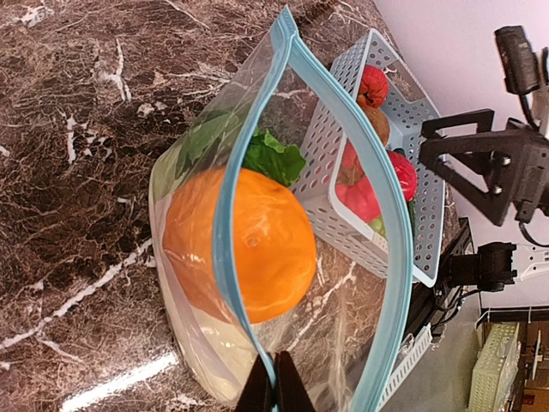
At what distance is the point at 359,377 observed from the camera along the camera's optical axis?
325 millimetres

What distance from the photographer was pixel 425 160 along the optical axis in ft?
0.624

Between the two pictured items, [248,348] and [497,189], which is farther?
[248,348]

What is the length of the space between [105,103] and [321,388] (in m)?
0.363

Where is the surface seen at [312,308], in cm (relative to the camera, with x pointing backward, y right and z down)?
(-30.1, 4.9, 10.9)

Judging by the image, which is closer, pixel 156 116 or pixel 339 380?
pixel 156 116

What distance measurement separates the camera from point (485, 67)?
493 millimetres

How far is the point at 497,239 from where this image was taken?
0.599m

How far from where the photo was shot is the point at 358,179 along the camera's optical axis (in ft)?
0.893

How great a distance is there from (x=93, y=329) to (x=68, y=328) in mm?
20

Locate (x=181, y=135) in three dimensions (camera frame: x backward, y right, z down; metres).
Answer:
(-0.249, -0.076, -0.064)

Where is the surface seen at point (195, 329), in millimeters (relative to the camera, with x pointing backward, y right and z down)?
(-222, -59, 100)

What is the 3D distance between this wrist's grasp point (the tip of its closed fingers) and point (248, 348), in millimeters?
171

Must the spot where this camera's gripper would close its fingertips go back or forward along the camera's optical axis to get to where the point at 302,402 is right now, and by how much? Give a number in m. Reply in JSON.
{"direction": "back", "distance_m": 0.031}

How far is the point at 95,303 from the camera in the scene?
18.6cm

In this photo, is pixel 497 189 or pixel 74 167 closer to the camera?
pixel 497 189

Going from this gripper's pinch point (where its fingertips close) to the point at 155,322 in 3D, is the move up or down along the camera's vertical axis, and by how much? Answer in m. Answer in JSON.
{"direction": "down", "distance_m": 0.037}

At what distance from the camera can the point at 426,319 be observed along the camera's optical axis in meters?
0.445

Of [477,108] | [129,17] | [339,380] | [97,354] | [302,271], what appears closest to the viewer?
[302,271]

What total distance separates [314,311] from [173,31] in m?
0.332

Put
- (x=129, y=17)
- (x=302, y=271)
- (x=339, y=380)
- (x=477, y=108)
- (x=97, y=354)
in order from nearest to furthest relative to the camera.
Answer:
(x=302, y=271)
(x=97, y=354)
(x=129, y=17)
(x=339, y=380)
(x=477, y=108)

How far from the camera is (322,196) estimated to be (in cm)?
23.3

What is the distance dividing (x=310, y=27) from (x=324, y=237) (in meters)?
0.316

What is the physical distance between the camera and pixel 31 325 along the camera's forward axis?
15.3cm

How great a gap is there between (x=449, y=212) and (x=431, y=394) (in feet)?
1.277

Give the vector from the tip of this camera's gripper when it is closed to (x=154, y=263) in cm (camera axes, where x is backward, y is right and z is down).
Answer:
(-12.6, -9.1, -1.0)

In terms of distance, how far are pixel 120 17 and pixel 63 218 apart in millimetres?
201
